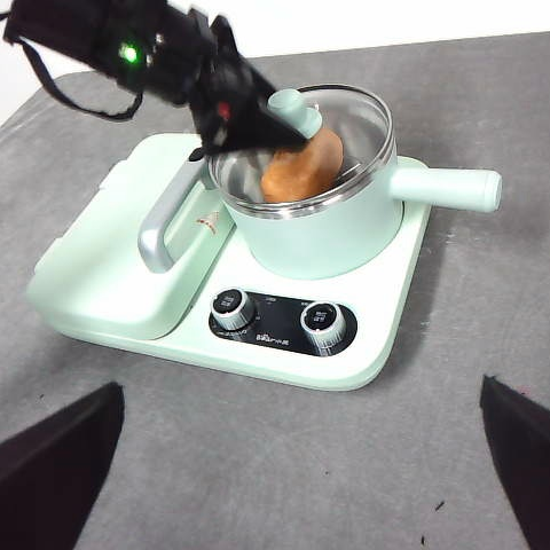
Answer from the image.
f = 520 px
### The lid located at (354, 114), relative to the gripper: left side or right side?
Right.

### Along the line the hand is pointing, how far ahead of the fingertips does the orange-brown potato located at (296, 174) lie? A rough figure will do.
About 32 cm.

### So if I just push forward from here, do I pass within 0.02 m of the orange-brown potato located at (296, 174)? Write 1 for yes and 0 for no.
1

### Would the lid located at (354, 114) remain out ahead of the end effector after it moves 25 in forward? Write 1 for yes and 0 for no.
0

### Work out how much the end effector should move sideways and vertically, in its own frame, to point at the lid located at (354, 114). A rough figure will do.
Right 5 cm, up 4 cm.

